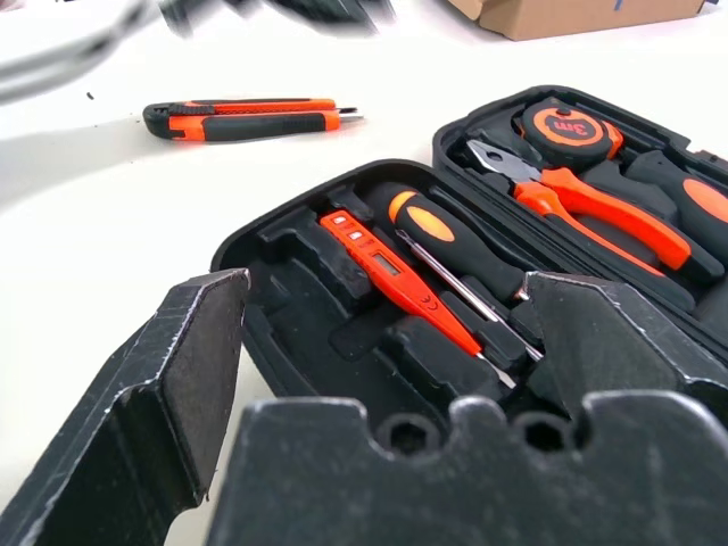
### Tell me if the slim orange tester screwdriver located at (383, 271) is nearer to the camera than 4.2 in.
No

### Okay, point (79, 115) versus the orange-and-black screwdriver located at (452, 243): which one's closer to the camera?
The orange-and-black screwdriver located at (452, 243), by the look of it.

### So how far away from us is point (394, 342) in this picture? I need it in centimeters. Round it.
It's about 19 cm away.

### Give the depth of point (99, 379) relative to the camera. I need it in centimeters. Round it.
It's about 6 cm away.

